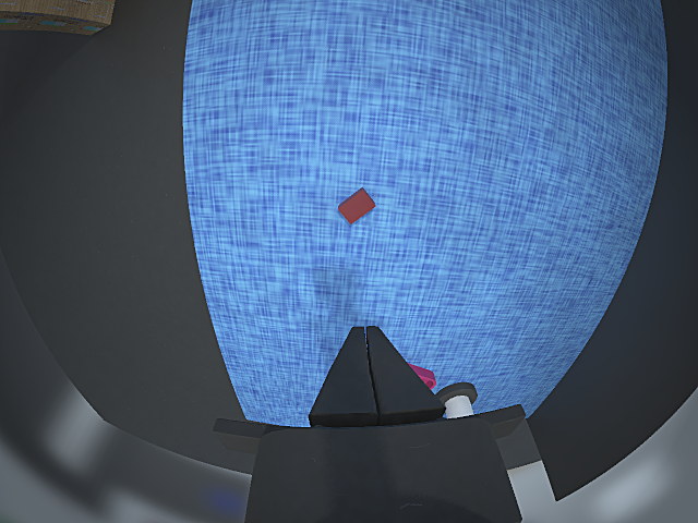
Please estimate how far the spot at pixel (498, 344) lies from the block at (357, 205).
=> Around 13.8 inches.
What's the range from the camera to the block at (357, 205)?
=> Around 11.5 inches.
Which is further into the scene, the spot at pixel (609, 317) or the spot at pixel (160, 313)?
=> The spot at pixel (160, 313).
Say the depth of the spot at pixel (272, 135).
=> Around 10.7 inches.
What depth would a depth sensor at the camera report for the spot at pixel (359, 150)?
=> Around 11.0 inches.
Give me the range from the camera to the spot at pixel (534, 355).
=> Around 17.1 inches.
Find the distance between the spot at pixel (608, 348) and the camera.
=> Around 14.2 inches.
